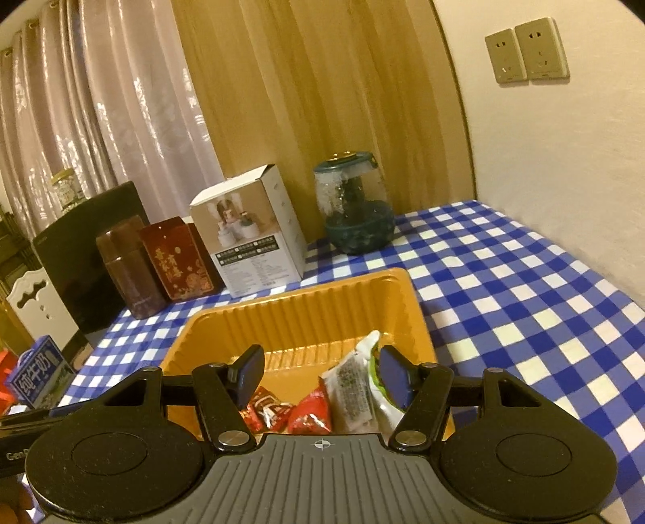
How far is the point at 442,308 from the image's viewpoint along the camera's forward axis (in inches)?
13.25

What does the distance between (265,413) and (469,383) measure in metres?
0.222

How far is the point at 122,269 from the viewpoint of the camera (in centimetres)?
49.2

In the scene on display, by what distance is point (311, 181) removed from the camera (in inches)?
22.04

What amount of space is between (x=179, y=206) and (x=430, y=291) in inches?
54.35

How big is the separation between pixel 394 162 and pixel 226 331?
43.7 centimetres

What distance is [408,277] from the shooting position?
0.975ft

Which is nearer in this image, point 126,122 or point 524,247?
point 524,247

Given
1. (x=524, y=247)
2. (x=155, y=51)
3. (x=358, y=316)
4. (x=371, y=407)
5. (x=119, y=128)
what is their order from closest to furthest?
1. (x=371, y=407)
2. (x=358, y=316)
3. (x=524, y=247)
4. (x=155, y=51)
5. (x=119, y=128)

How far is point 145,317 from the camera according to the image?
0.537 m

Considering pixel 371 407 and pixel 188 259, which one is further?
pixel 188 259

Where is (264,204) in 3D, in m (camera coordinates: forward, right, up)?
(0.431, -0.085, 0.110)

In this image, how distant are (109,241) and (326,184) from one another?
1.394ft

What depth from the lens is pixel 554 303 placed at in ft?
0.894

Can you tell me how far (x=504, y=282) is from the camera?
336 mm

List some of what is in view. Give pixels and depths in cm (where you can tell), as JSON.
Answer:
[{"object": "red candies", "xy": [311, 415], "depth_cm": 21.3}, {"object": "blue milk carton", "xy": [38, 379]}, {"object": "white packet", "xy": [355, 387], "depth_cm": 23.7}, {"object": "tray", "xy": [308, 292], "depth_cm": 33.1}]

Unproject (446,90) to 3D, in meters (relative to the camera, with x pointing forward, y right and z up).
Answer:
(0.481, 0.249, 0.377)

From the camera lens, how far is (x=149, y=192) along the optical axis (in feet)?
4.403
